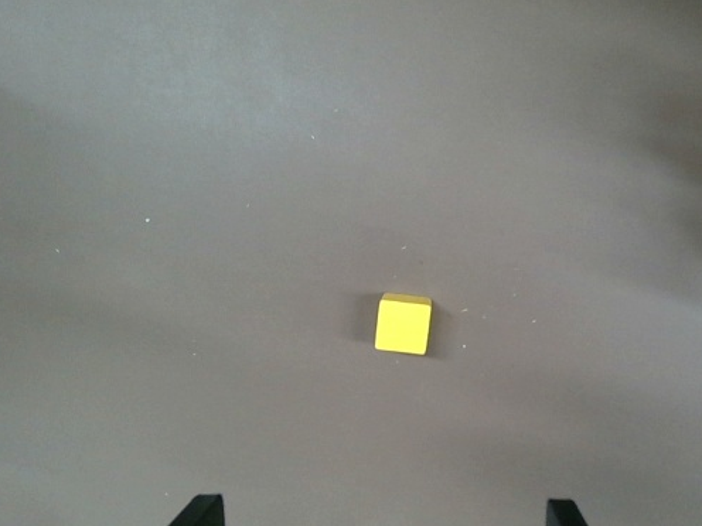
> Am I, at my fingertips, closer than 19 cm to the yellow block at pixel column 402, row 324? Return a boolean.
false
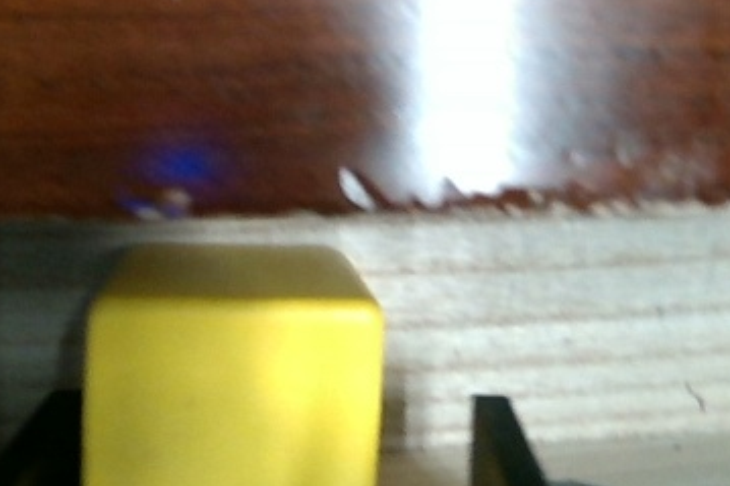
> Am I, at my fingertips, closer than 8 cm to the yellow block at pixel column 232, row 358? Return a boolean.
true
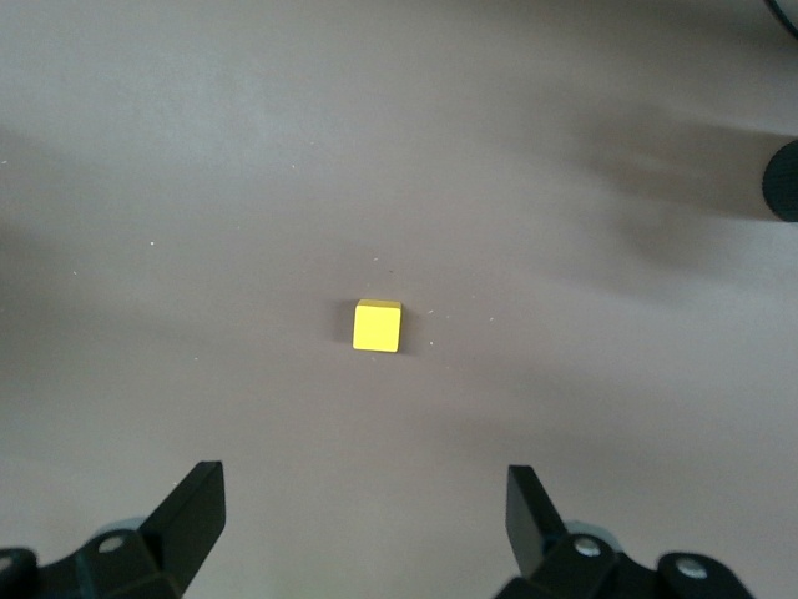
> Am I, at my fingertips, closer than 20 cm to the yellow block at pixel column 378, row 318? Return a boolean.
false
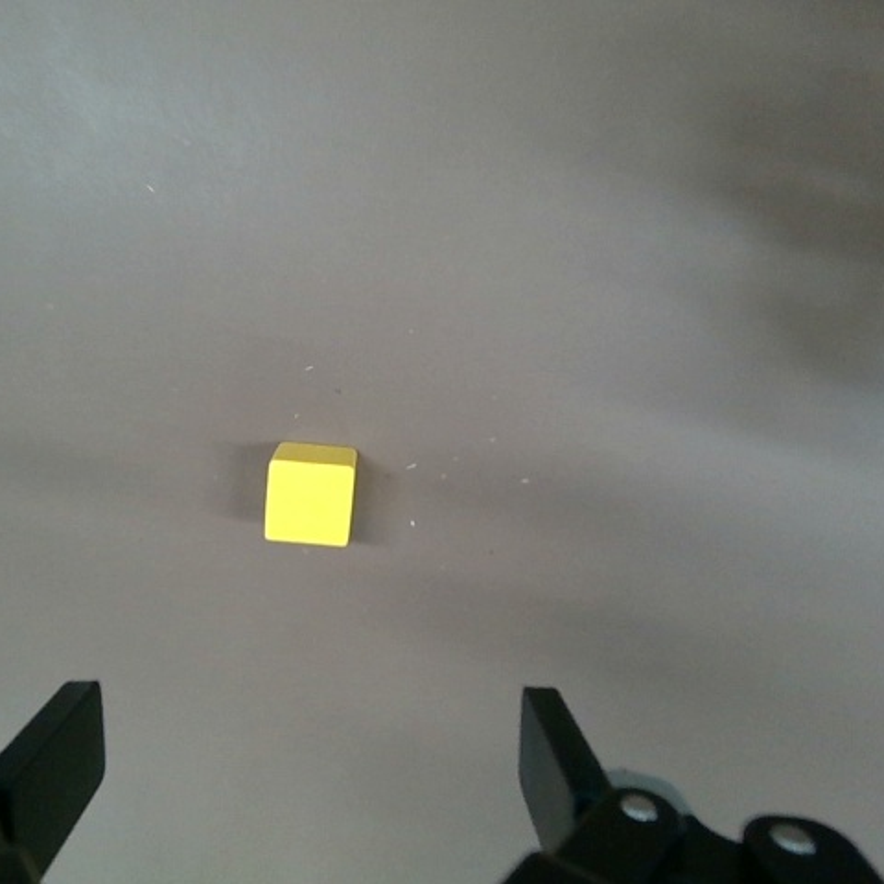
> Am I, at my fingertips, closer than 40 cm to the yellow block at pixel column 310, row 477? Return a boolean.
true
